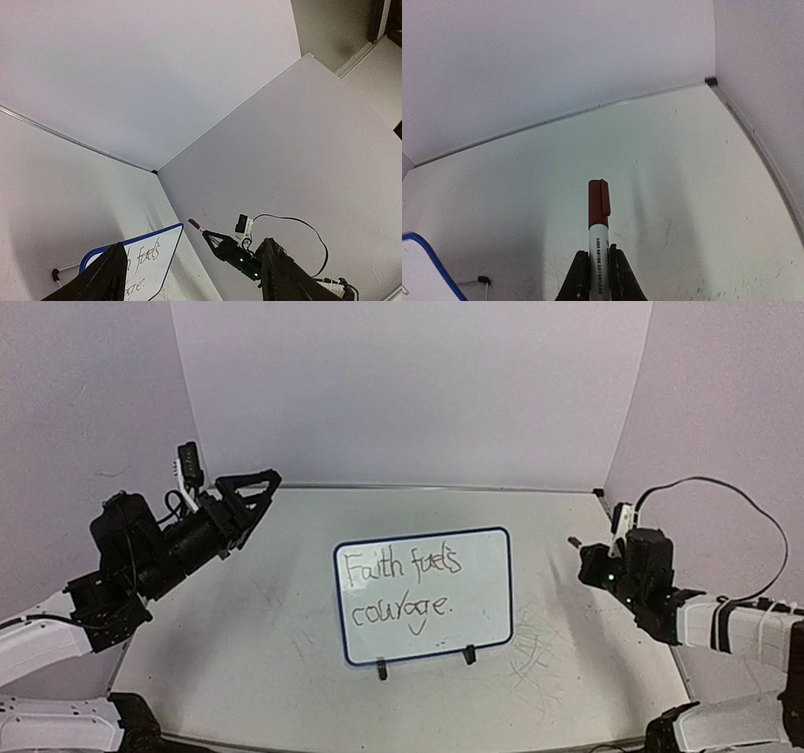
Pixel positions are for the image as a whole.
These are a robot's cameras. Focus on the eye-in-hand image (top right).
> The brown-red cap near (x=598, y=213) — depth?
0.115 m.
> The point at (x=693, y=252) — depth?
0.235 m.
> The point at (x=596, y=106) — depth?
0.536 m.
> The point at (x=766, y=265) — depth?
0.185 m.
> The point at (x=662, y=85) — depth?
0.499 m.
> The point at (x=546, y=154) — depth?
0.450 m.
